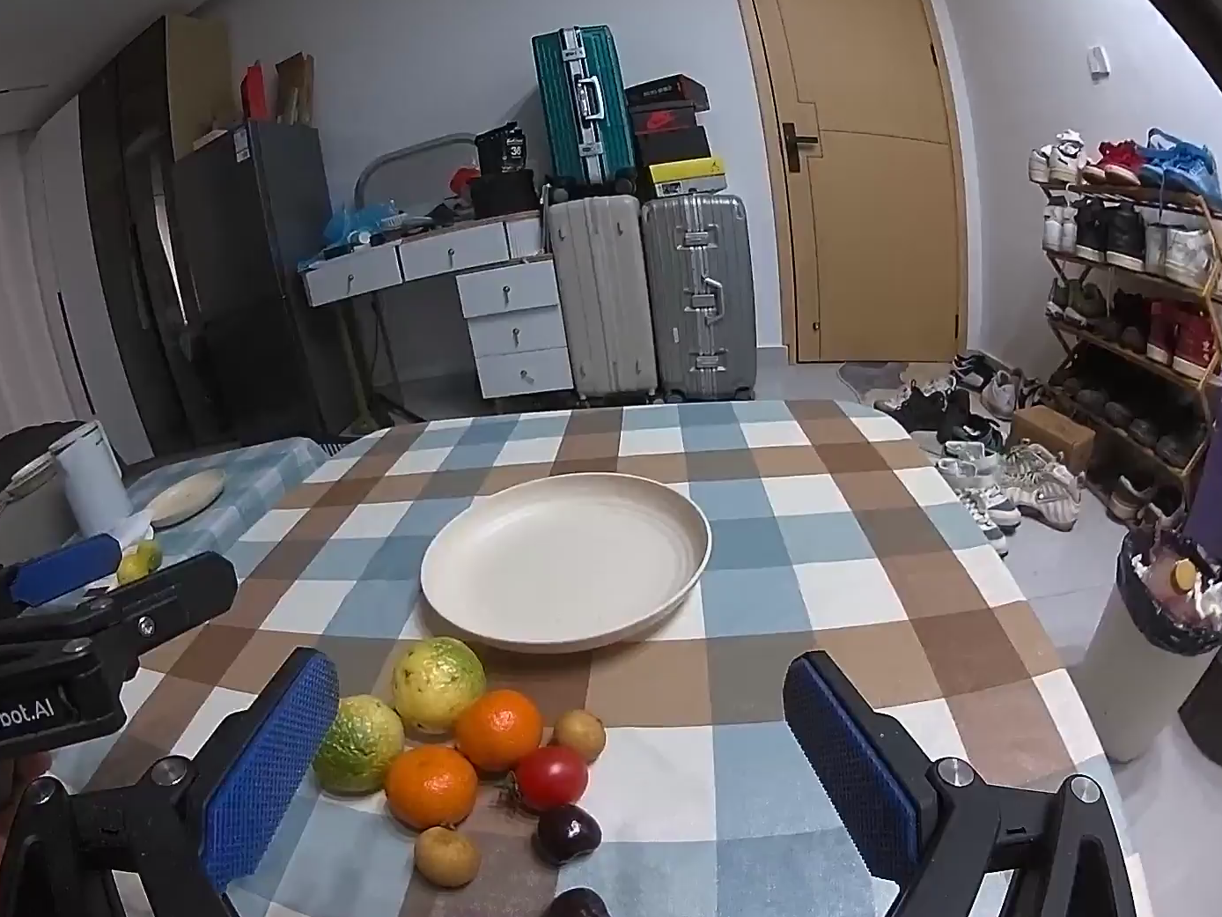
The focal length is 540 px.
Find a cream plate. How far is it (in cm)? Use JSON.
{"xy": [563, 564], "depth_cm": 40.7}
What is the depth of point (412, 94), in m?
1.825
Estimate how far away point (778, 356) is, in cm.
220.6
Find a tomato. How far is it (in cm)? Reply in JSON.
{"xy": [553, 778], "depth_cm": 21.6}
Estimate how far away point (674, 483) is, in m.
0.521
